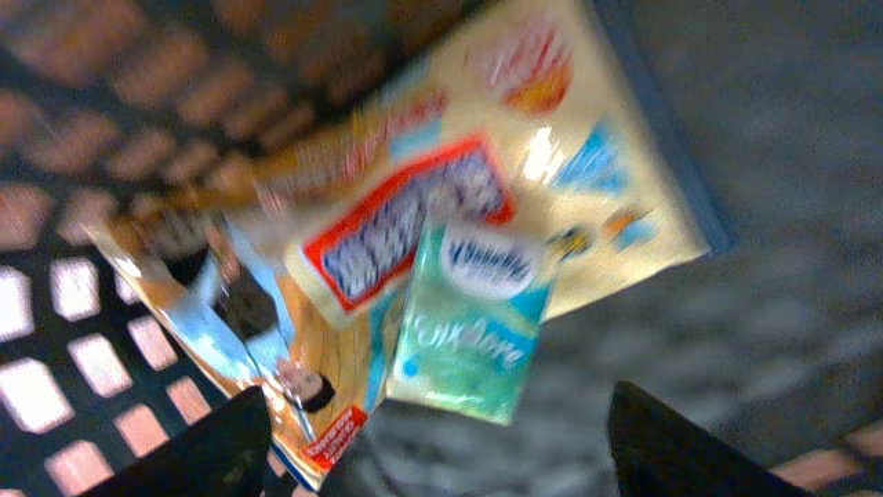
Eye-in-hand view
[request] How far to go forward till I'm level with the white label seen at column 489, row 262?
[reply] 73 mm ahead.
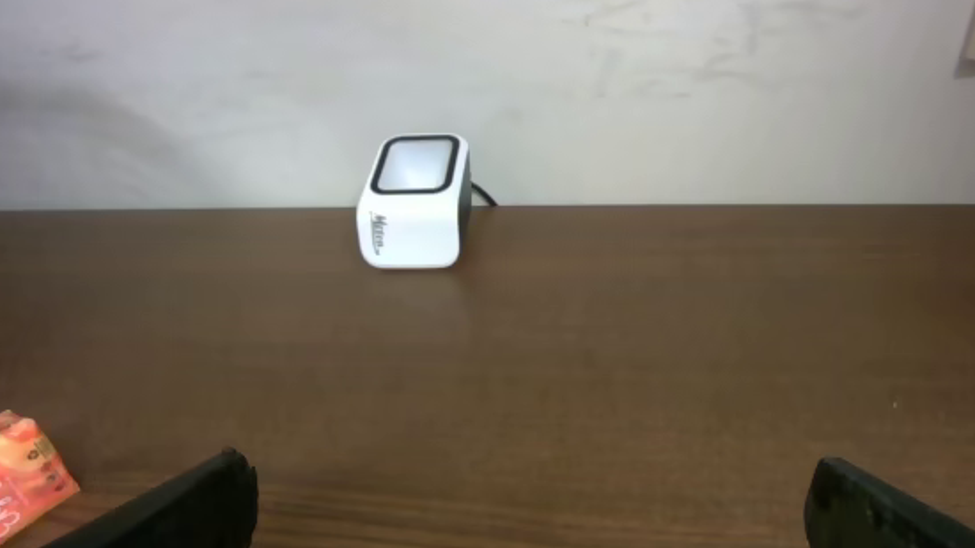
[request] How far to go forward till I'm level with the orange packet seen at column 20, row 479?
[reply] 141 mm ahead.
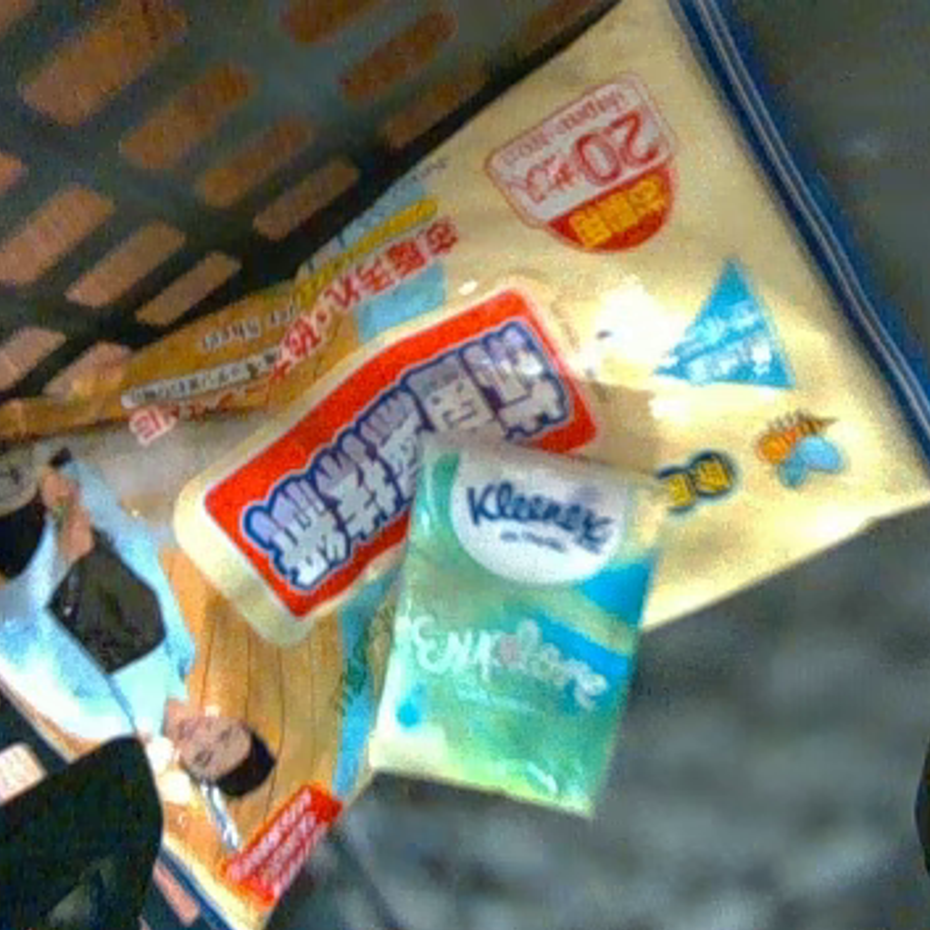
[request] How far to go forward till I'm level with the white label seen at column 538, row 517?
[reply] 82 mm ahead.
